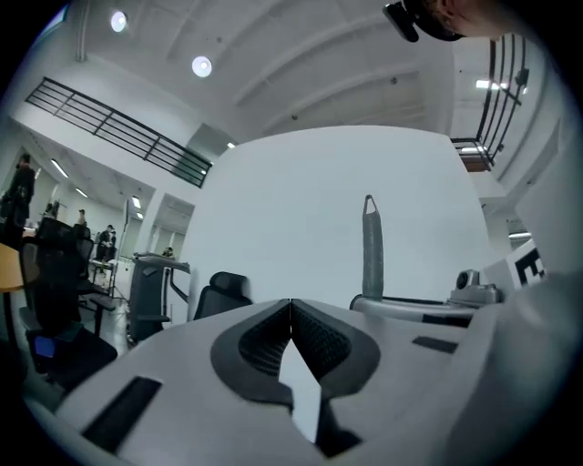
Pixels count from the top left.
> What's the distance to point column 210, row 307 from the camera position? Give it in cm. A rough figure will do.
91 cm
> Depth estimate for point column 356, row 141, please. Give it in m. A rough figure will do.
0.86 m
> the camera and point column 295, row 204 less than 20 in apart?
no
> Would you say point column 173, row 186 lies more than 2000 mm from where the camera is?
yes
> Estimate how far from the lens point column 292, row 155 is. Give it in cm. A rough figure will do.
125 cm
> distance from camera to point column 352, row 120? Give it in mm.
3872 mm
